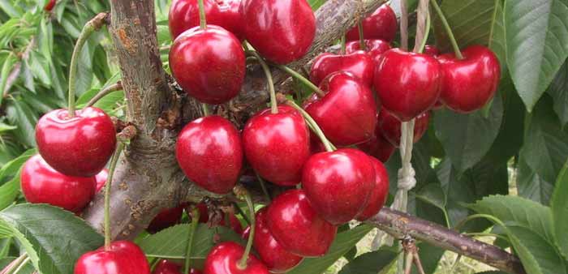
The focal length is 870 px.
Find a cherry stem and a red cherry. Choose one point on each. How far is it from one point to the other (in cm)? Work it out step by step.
Cherry stem: at (108, 193), depth ≈ 29.6 cm
Red cherry: at (76, 141), depth ≈ 29.0 cm
Difference in the image plane ≈ 2.0 cm
Depth difference = 29.6 - 29.0 = 0.6 cm
Straight-line distance = √(difference in the image plane² + depth difference²) = √(2.0² + 0.6²) = 2.1 cm
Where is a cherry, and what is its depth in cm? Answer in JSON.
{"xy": [277, 144], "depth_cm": 27.8}
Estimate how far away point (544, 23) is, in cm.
33.7
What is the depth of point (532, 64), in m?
0.336
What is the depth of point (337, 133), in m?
0.305
